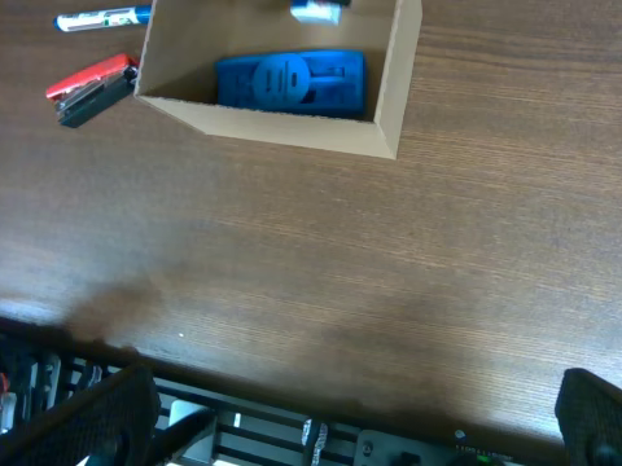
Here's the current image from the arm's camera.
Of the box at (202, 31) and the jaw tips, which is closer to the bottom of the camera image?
the jaw tips
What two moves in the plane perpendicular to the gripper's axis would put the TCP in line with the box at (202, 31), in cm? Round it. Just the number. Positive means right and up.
(-14, 8)
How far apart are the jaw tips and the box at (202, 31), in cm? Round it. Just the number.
38
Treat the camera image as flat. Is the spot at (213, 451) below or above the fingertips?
below
